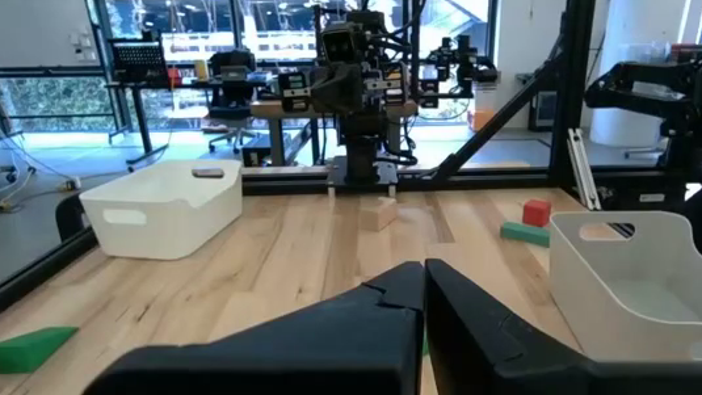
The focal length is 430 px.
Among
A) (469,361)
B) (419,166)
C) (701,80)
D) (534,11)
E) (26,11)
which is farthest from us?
(534,11)

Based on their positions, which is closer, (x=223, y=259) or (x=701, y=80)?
(x=223, y=259)

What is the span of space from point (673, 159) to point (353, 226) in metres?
0.623

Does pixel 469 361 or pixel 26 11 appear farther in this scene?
pixel 26 11

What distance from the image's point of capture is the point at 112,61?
387.0 cm

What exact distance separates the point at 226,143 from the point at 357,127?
3.657m

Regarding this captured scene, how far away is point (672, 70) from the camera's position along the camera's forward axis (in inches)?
27.10

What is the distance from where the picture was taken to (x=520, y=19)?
170.08 inches

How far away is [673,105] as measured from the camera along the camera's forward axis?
2.347ft

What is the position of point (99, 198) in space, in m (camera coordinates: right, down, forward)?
(-0.306, 0.002, 0.540)

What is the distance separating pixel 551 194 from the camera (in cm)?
72.3

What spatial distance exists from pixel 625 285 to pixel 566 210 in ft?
0.767

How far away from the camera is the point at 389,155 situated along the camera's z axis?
0.829 m

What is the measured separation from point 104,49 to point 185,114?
2.815 ft

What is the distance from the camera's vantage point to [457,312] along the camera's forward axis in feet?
0.238

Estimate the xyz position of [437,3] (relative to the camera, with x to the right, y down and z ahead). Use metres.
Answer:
(0.905, -2.014, 4.374)

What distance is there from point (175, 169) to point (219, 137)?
3547 mm

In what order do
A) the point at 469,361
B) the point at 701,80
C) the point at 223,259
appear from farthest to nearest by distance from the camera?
the point at 701,80
the point at 223,259
the point at 469,361

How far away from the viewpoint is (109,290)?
49.1 cm

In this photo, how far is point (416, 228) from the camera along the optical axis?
24.21 inches

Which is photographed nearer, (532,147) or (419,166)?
(419,166)

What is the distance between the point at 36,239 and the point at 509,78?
4338 millimetres

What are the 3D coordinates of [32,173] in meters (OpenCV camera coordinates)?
(-2.604, -0.191, 3.661)
